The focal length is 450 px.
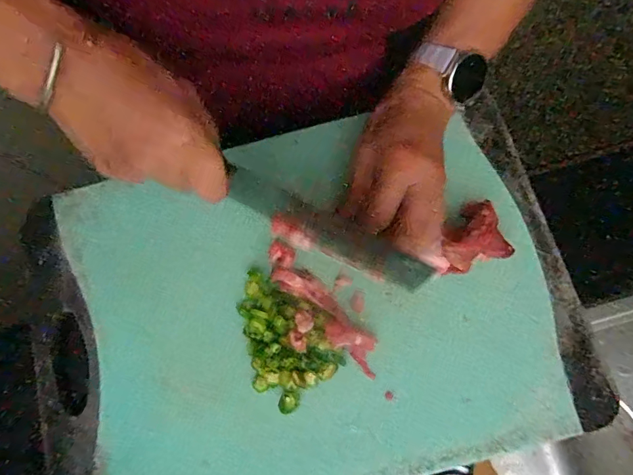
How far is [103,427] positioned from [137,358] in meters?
0.06

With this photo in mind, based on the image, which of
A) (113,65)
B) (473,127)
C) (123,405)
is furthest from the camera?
(473,127)

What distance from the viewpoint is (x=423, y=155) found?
1.068 ft

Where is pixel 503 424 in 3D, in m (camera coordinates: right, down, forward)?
(0.139, 0.139, 0.332)

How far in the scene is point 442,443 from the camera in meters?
0.33

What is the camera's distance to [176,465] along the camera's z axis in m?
0.34

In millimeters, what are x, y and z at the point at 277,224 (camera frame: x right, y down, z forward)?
(-31, -10, 348)

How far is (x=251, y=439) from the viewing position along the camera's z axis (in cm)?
34.3

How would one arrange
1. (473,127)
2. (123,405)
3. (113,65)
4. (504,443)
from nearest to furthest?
(113,65), (504,443), (123,405), (473,127)

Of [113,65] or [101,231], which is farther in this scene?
[101,231]

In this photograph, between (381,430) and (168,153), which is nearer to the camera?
(168,153)

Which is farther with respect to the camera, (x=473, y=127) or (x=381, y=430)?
(x=473, y=127)

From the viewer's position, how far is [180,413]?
0.36m

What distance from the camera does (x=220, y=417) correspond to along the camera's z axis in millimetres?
353

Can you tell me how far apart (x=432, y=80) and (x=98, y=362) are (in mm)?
351

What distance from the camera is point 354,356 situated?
0.35 m

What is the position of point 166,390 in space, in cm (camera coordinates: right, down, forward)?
(-12.2, 12.4, 36.3)

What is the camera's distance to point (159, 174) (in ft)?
0.91

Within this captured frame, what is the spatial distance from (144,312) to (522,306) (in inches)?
12.27

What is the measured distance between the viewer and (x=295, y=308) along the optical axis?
1.176 feet

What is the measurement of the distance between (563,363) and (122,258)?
369 millimetres

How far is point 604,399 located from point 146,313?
0.37 meters

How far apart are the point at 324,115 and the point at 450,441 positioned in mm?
285
